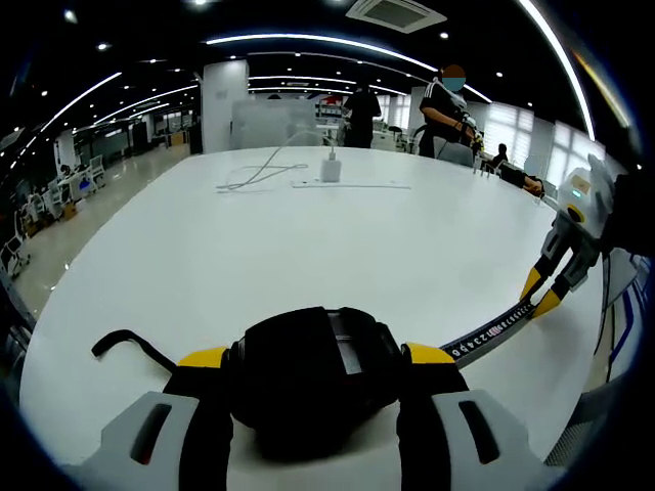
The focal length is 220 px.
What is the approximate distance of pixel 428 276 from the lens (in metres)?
0.236

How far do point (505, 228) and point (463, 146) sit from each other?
1135 millimetres

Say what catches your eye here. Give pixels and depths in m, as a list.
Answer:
- case (312, 373): 0.063 m

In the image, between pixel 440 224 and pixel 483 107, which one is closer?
pixel 440 224

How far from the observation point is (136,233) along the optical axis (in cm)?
27.3

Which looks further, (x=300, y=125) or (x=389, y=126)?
(x=389, y=126)

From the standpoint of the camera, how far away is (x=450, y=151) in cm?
117.5

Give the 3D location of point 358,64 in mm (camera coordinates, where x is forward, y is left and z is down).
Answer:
(3982, -910, -4693)

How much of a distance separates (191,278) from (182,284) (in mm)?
13

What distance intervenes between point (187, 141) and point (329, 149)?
473.7 centimetres

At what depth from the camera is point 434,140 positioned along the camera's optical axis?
1164 millimetres

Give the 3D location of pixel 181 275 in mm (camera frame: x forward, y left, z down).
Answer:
(207, 160, 30)

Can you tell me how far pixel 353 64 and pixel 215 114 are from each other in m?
3.706

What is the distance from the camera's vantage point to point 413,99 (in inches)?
185.96

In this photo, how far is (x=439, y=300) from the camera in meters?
0.205

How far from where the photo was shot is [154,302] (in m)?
0.169

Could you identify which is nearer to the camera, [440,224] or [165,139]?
[440,224]

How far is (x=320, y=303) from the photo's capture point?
196mm
